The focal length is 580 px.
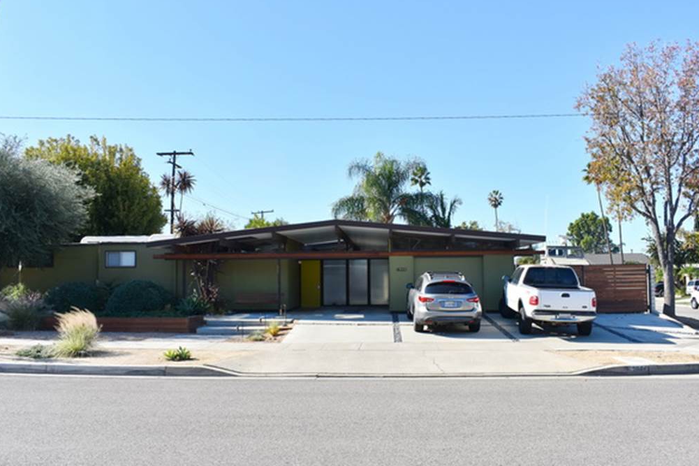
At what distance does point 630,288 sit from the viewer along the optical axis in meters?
19.4

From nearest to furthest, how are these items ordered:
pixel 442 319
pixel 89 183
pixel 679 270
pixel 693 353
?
pixel 693 353
pixel 442 319
pixel 89 183
pixel 679 270

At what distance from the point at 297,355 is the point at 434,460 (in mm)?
7729

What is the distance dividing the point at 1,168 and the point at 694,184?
930 inches

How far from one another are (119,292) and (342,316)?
7.42 metres

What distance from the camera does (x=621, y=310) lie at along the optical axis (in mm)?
19333

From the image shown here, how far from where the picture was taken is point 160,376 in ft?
35.6

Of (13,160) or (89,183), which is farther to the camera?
(89,183)

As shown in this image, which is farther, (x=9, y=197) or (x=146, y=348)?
(x=9, y=197)

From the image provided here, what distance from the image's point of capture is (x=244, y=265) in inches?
896

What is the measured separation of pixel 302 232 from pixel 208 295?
4181mm

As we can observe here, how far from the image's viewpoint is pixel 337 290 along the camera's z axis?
82.9ft

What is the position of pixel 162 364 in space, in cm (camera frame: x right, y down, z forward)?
(-369, 259, 1146)

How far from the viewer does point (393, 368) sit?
11.3m

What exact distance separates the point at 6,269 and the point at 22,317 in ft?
23.2

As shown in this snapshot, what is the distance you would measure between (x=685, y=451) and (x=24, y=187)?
2033 cm

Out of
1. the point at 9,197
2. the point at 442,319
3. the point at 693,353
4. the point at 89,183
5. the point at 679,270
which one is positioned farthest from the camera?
the point at 679,270

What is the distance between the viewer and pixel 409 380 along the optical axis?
10.2 metres

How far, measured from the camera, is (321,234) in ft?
76.7

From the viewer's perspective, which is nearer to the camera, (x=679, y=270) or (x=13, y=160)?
(x=13, y=160)

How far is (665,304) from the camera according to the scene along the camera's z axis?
2016 centimetres

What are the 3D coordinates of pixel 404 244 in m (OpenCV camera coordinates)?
(2.13, 0.46, 22.17)

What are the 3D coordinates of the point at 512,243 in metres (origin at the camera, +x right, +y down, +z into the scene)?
(5.87, 0.38, 20.56)
